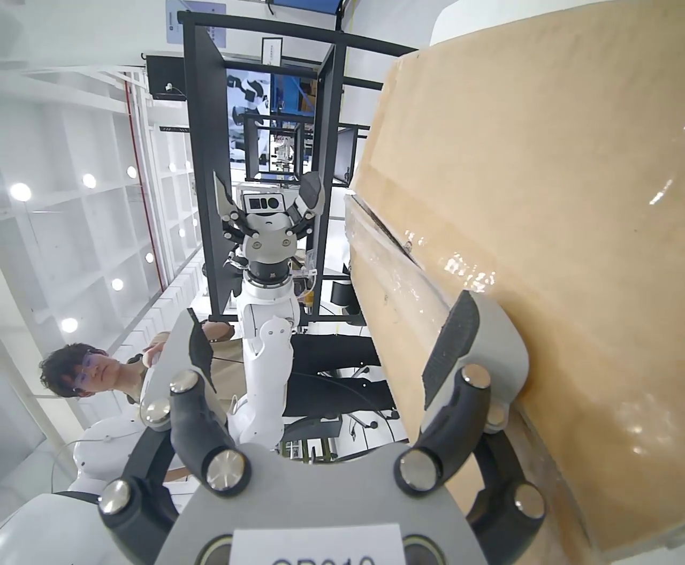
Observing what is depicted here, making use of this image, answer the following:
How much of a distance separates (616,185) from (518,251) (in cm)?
3.7

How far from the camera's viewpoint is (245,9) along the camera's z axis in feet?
8.016

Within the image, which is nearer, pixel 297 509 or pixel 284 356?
pixel 297 509

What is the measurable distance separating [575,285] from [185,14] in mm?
772

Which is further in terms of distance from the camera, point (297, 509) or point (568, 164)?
point (568, 164)

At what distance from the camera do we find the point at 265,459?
0.061 metres

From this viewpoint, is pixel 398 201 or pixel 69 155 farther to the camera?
pixel 69 155

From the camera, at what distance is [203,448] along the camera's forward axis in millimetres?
63

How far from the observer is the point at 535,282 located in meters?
0.093

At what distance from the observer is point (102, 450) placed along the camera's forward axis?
0.409 metres

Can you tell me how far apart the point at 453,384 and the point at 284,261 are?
1.051ft

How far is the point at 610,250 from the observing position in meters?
0.071

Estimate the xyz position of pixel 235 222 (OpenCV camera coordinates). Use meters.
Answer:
(-0.120, -0.072, 0.305)

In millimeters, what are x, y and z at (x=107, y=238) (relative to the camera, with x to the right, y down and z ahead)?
(-3717, -752, 4059)

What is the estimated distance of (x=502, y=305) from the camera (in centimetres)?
10.3

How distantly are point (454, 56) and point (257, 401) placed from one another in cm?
51.8

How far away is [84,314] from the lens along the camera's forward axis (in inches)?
143.99

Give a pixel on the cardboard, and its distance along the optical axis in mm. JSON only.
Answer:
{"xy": [536, 204], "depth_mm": 94}
